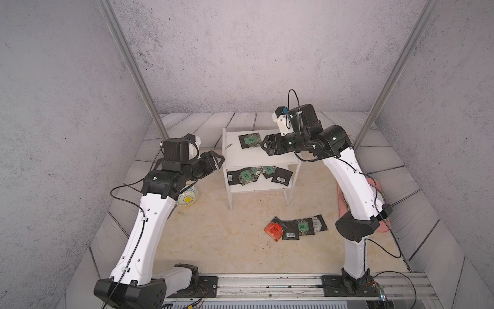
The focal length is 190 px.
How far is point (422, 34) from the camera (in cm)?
77.2
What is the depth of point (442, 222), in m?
0.707
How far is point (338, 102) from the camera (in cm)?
103.9
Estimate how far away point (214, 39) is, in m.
0.815
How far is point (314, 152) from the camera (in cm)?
48.6
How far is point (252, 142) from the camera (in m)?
0.792
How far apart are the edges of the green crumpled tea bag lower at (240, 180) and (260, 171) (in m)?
0.108
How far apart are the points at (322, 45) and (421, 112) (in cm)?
48.8
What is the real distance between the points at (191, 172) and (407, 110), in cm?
94.3
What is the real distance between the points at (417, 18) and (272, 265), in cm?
113.6
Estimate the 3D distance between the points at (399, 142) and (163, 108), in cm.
119.6
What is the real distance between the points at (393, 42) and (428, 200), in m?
0.670
